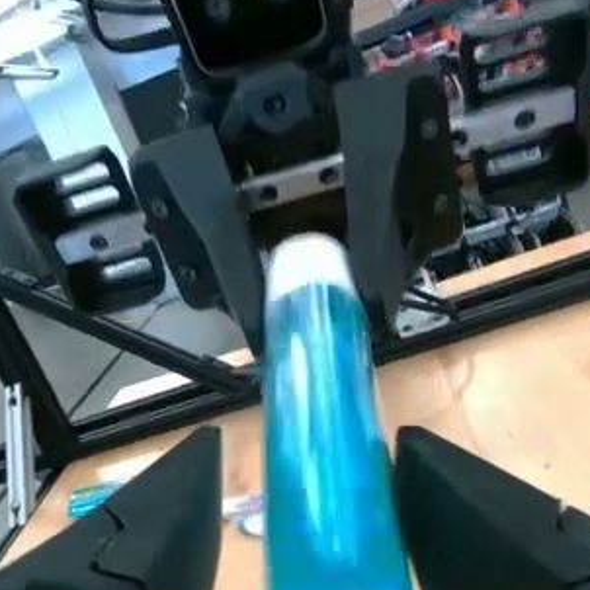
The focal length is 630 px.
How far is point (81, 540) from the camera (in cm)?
6.5
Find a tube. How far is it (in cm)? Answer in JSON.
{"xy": [327, 479], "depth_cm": 9.7}
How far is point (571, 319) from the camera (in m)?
0.552
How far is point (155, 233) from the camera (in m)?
0.199
